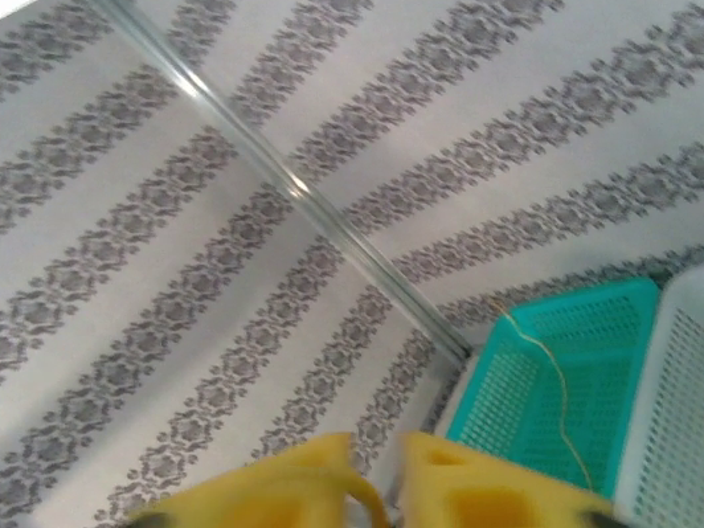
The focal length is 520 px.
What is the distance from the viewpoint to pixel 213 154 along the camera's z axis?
88.6 cm

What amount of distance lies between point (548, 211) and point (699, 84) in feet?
0.81

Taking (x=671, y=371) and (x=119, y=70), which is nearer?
(x=671, y=371)

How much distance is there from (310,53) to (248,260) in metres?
0.35

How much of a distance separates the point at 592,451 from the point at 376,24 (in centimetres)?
59.7

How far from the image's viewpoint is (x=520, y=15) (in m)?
0.54

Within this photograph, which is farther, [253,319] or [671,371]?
[253,319]

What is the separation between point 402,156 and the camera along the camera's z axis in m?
0.77

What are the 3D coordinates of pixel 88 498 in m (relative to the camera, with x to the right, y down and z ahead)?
(-0.350, 0.311, 0.699)

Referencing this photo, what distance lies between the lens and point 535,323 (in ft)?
2.60

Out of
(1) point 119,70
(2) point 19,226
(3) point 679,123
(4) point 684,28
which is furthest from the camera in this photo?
(1) point 119,70

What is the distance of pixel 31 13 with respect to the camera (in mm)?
775

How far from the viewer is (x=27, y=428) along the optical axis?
67.9 cm

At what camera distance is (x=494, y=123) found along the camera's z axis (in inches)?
25.59

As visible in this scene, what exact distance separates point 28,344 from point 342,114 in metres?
0.53

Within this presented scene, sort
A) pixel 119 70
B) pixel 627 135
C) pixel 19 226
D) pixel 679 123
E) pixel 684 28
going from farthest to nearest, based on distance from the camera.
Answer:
pixel 119 70
pixel 19 226
pixel 627 135
pixel 679 123
pixel 684 28

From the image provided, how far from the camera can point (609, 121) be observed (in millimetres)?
564

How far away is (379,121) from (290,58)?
15.6cm

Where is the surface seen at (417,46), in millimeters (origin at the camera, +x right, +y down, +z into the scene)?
(80, -264, 628)

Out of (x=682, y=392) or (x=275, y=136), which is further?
(x=275, y=136)

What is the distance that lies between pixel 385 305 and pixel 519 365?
30.0 cm

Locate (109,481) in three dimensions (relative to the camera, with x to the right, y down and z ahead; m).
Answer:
(-0.329, 0.295, 0.716)

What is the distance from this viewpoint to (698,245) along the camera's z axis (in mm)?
615
